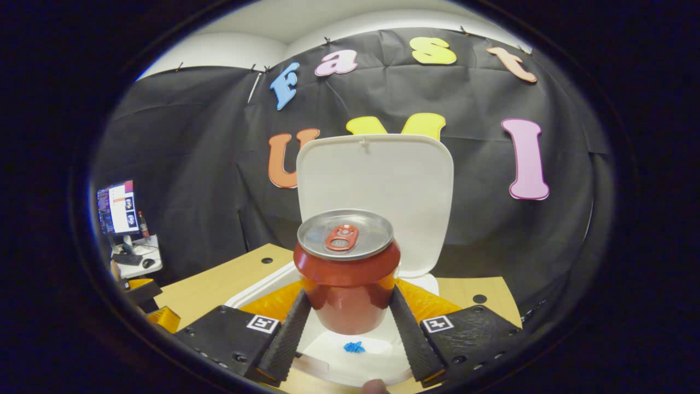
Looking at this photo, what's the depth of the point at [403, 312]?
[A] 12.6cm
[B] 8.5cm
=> [B] 8.5cm
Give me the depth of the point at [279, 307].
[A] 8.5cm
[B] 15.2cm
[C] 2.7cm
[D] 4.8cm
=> [A] 8.5cm
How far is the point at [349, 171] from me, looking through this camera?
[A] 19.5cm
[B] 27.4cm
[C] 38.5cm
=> [A] 19.5cm
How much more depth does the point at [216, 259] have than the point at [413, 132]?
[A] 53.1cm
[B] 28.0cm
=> [B] 28.0cm
